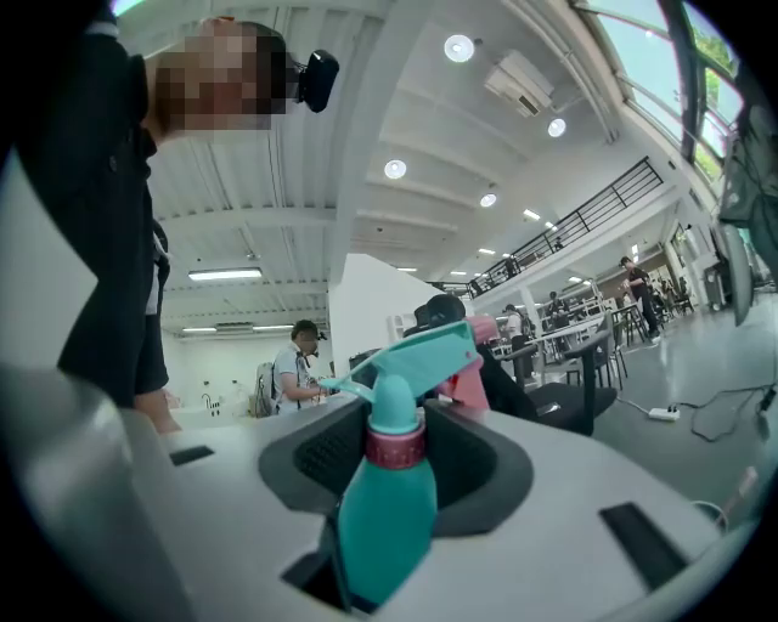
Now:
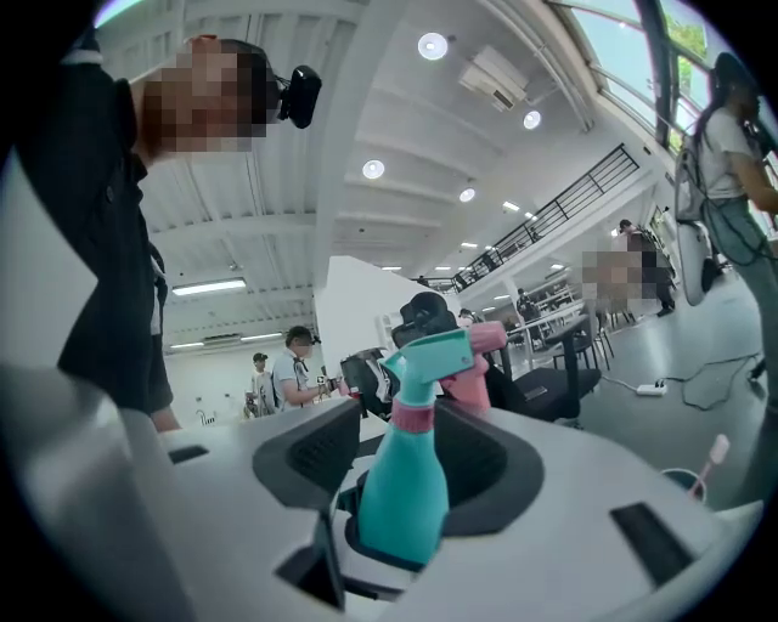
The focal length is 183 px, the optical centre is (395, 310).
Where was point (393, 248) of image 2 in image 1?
[410, 249]
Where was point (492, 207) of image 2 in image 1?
[513, 214]
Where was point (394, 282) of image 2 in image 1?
[409, 283]
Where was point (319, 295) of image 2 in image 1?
[333, 291]
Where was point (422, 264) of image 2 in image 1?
[438, 267]
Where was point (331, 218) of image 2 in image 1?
[350, 215]
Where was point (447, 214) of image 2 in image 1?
[467, 219]
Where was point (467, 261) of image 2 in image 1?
[484, 268]
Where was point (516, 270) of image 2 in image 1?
[532, 280]
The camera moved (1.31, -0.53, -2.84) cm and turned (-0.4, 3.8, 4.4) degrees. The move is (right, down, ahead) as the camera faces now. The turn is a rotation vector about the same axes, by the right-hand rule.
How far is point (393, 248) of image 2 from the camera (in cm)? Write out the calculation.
Same point in image 1: (410, 249)
Lens distortion: small
Without the rotation = (410, 249) rotated by (0.4, -3.8, -4.4) degrees = (393, 247)
Parallax in y = 247 − 248 = -1 px, too small to triangulate
Estimated depth ≈ 769.7 cm
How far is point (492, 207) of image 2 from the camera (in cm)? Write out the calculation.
Same point in image 1: (513, 214)
Lens distortion: too large to triangulate
Estimated depth ≈ 550.2 cm
